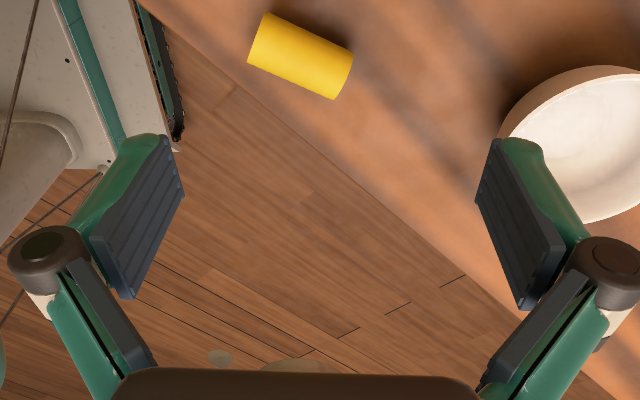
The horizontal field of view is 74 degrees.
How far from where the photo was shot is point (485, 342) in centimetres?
177.5

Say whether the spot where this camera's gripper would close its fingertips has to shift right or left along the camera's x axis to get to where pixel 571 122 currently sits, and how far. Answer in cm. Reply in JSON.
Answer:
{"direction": "right", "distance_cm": 12.8}

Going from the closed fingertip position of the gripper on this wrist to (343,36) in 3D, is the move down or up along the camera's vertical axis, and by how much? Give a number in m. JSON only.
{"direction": "up", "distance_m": 0.068}

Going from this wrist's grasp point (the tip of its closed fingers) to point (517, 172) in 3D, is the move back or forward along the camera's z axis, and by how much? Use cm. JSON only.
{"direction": "back", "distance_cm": 2.3}

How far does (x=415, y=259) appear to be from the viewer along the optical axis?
4.780 feet

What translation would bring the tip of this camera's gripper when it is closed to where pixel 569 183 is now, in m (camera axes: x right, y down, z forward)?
(0.136, 0.001, 0.102)

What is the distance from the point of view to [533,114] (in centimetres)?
18.6

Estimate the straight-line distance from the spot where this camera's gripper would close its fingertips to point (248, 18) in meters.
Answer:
0.107

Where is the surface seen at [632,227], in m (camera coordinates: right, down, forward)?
(0.203, 0.018, 0.278)

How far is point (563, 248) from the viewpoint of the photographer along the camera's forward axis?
0.305 feet

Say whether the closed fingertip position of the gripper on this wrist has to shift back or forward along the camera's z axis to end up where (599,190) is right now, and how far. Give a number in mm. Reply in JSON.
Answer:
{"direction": "forward", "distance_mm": 93}

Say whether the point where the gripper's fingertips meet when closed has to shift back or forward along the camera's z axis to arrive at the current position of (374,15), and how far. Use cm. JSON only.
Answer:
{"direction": "forward", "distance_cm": 6.3}

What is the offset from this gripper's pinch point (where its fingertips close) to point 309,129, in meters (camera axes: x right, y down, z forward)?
(-0.008, -0.029, 0.105)

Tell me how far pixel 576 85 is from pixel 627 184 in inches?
3.11

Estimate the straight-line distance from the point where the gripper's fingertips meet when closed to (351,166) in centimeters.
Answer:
12.2

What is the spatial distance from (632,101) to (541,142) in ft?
0.142

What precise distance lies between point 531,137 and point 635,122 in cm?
4.7

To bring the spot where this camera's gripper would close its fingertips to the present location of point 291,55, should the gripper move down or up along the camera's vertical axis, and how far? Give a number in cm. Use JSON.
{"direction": "up", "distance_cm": 5.3}

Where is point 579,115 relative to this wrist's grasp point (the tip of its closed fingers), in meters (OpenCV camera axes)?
(0.131, -0.033, 0.084)

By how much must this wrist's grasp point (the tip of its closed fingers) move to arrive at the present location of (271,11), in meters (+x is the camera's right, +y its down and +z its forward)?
(-0.025, -0.077, 0.064)
